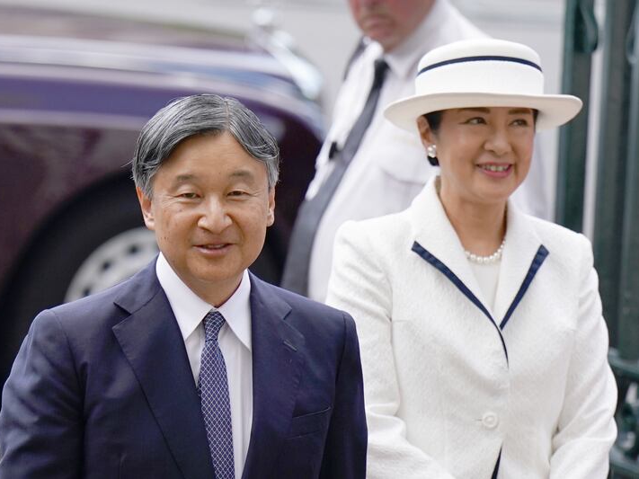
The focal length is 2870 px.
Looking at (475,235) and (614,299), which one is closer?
(475,235)

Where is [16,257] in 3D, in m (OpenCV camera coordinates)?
(-1.23, 0.07, 11.62)

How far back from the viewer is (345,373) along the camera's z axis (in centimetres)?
515

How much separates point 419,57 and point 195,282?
337 centimetres

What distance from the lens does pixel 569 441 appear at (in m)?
5.95

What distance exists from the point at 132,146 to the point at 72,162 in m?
0.28

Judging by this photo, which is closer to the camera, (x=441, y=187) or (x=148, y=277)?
(x=148, y=277)

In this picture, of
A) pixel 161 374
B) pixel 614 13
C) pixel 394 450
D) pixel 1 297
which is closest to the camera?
pixel 161 374

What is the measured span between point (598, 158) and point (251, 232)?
3.66 metres

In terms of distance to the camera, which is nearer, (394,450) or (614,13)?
(394,450)

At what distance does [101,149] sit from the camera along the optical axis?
11.8 m

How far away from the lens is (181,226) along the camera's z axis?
479cm

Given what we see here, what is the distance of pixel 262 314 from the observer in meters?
5.01

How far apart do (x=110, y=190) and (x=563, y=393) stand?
6.17 m

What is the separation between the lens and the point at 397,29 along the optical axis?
8.21 metres

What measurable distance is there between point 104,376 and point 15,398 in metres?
0.15

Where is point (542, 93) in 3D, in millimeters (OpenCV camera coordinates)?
(477, -311, 6136)

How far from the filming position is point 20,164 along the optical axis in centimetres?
1157

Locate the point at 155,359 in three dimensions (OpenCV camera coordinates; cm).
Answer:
(-27, 20, 477)

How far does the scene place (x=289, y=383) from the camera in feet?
16.2

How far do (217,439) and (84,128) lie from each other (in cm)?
705

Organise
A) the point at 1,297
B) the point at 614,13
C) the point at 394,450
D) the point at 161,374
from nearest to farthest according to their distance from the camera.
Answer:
the point at 161,374
the point at 394,450
the point at 614,13
the point at 1,297

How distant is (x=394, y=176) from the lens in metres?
7.83
